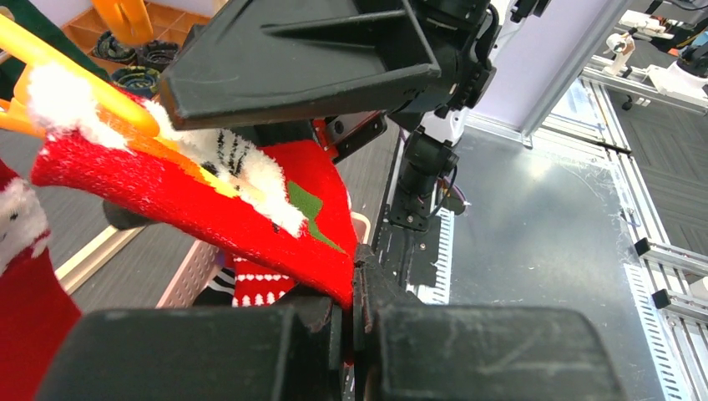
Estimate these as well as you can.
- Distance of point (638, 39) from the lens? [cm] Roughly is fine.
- From where the picture was taken, point (638, 39) is about 126 cm away.
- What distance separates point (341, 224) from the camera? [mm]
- The distance between the lens and point (341, 224) is 124 mm.
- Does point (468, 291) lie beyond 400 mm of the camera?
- yes
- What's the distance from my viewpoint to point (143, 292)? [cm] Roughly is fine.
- Point (143, 292) appears at a camera distance of 48 cm.
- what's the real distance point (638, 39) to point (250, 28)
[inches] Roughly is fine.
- distance from point (638, 39) to point (250, 28) is roughly 65 in
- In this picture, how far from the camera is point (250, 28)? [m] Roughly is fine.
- In camera coordinates, point (250, 28) has a depth of 0.09 m.
